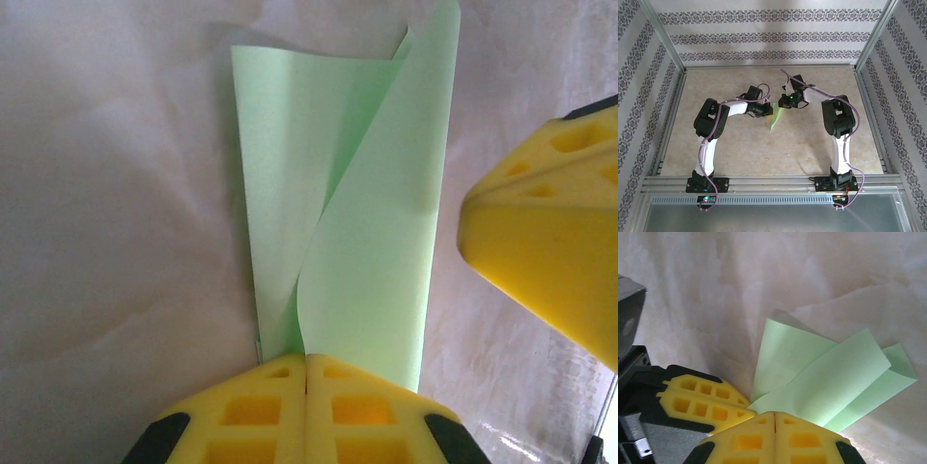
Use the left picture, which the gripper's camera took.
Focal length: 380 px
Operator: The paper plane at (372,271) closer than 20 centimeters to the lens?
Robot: Yes
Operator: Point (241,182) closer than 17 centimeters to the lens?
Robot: Yes
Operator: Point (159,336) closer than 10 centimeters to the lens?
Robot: Yes
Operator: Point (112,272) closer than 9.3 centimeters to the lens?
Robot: Yes
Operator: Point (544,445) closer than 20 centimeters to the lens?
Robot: No
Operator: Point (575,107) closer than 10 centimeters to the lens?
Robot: No
